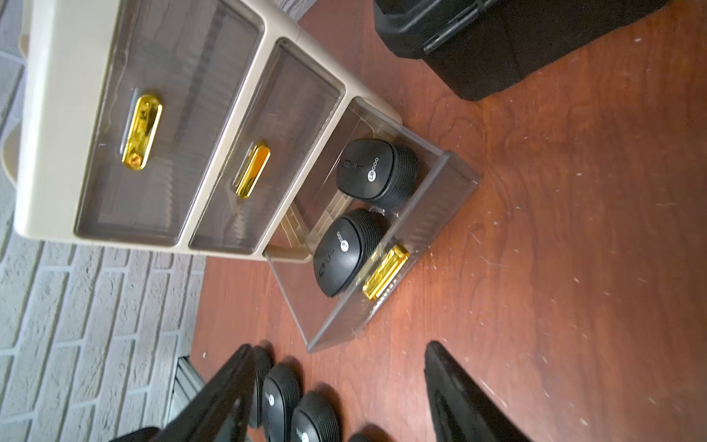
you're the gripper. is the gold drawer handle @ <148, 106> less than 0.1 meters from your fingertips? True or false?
false
